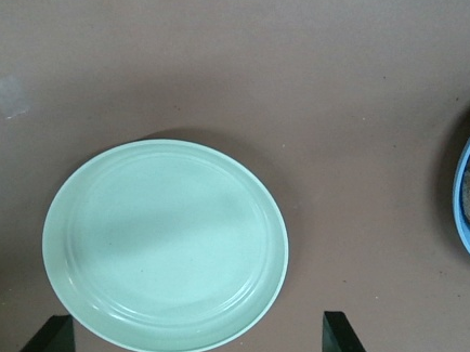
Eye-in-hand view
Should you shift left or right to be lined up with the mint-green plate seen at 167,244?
left

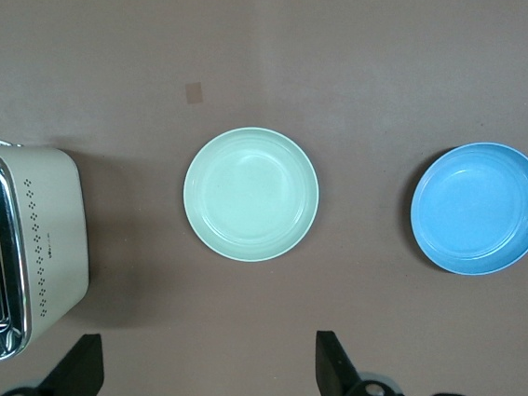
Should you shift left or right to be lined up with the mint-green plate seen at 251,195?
right

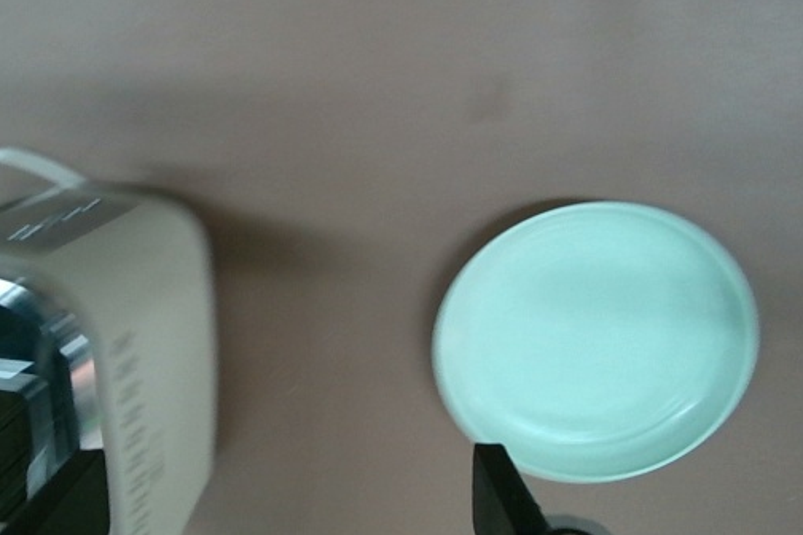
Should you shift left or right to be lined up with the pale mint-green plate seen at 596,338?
right

